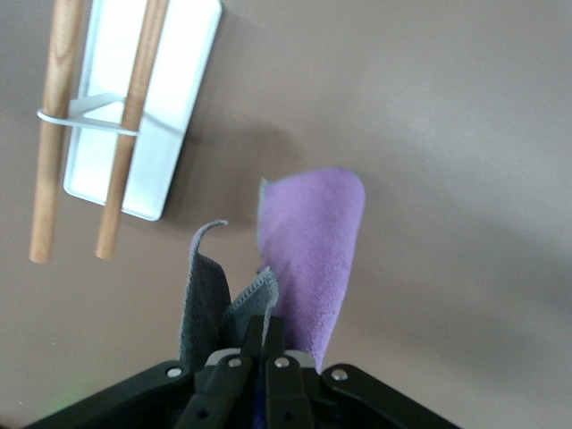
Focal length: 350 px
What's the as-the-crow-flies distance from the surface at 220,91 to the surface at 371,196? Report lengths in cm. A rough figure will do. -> About 20 cm.
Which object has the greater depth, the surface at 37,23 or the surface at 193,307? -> It would be the surface at 37,23.
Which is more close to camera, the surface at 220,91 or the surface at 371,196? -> The surface at 220,91, I think.
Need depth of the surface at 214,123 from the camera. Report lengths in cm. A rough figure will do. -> 36 cm.
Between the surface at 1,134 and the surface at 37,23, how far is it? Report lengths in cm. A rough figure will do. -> 12 cm or so.
